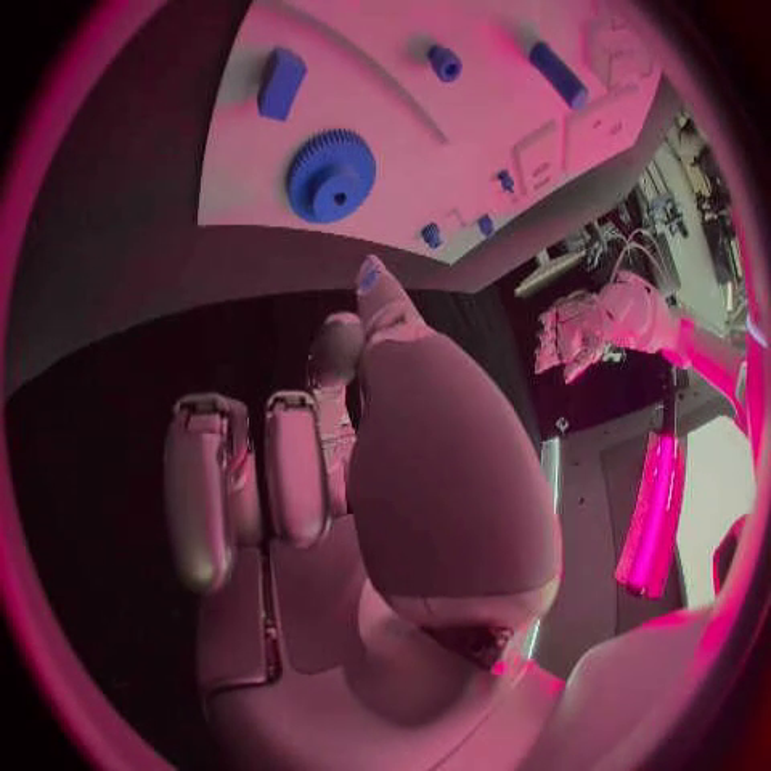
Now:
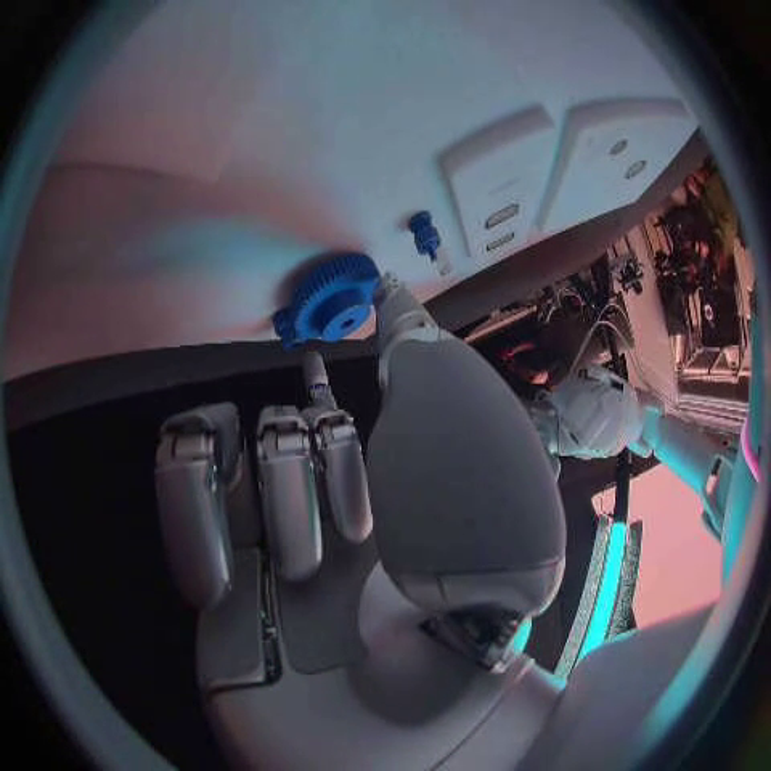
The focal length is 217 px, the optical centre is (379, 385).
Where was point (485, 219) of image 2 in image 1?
[533, 171]
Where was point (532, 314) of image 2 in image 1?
[582, 259]
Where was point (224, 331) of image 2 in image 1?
[395, 234]
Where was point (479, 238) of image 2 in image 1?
[530, 182]
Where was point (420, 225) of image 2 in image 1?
[503, 177]
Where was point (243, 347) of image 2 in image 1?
[388, 257]
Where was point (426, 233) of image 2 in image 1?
[507, 180]
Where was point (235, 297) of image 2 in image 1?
[416, 209]
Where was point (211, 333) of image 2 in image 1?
[389, 234]
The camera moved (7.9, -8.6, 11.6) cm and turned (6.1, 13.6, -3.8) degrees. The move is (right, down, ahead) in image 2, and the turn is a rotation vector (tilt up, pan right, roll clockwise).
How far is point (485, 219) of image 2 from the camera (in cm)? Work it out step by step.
Same point in image 1: (533, 171)
Lens distortion: too large to triangulate
Depth by eye ≈ 10.7 cm
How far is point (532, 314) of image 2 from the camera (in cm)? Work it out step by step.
Same point in image 1: (582, 259)
Lens distortion: too large to triangulate
Depth by eye ≈ 126.2 cm
